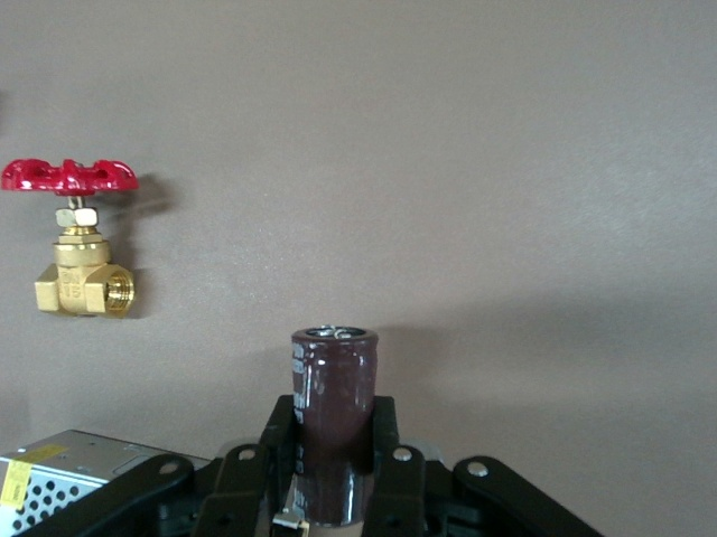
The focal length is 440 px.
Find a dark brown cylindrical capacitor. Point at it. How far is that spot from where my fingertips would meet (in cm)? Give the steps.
Where the fingertips would meet: pixel (334, 437), depth ≈ 16.4 cm
Dark brown cylindrical capacitor: pixel (334, 393), depth ≈ 13.6 cm
Forward = object depth - fingertip depth = 13.6 - 16.4 = -2.8 cm
Right of the fingertips ≈ 0.2 cm
Down from the fingertips ≈ -2.4 cm
Straight-line distance = √(forward² + right² + down²) = √((-2.8)² + 0.2² + (-2.4)²) = 3.7 cm
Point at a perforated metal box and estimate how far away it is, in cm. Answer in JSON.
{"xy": [50, 477], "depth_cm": 17.8}
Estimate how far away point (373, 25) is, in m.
0.22
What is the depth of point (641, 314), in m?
0.20
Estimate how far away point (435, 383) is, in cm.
20.4
